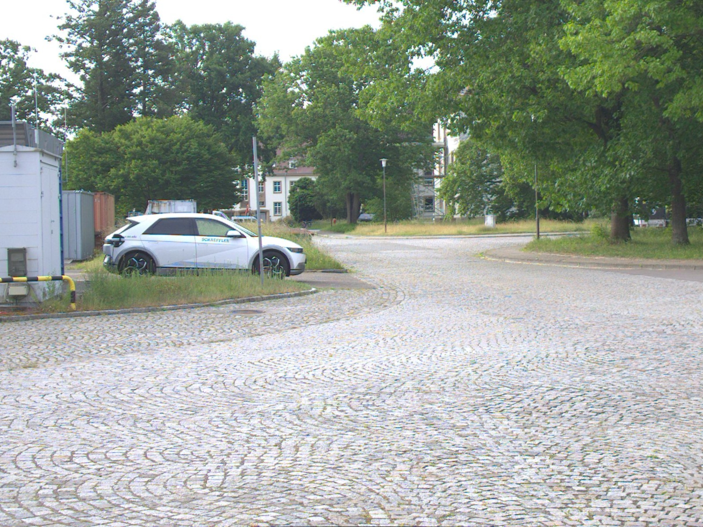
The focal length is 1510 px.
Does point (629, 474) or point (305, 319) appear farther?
point (305, 319)

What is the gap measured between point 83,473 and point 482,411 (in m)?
3.94

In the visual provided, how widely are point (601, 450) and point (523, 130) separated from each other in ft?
139

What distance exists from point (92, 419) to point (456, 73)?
39978 mm

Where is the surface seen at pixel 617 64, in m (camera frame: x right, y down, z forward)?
(6.90, -5.14, 39.02)

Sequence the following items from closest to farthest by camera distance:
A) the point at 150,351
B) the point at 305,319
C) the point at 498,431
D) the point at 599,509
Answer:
the point at 599,509 < the point at 498,431 < the point at 150,351 < the point at 305,319

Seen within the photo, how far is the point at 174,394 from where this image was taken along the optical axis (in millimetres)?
13117

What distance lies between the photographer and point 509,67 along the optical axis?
4470cm

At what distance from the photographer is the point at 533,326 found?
787 inches

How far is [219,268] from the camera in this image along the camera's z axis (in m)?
33.8

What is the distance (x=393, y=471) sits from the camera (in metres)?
9.24

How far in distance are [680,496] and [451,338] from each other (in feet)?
32.3

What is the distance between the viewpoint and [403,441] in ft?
34.5

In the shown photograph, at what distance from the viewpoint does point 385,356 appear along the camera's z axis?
15.7 meters

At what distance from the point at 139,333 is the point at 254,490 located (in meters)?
13.6

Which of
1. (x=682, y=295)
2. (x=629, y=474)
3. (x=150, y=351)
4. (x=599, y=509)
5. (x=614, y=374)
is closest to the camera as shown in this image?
(x=599, y=509)

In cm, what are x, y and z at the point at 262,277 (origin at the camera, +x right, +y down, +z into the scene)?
(-173, 27, 2914)

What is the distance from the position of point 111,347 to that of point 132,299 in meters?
5.62

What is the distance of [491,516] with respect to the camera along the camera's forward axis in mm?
7919

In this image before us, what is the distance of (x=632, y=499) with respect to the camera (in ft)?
27.6

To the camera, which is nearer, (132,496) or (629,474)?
(132,496)

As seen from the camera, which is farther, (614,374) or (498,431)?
(614,374)

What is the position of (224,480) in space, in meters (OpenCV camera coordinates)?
(-0.76, 1.29, 9.00)
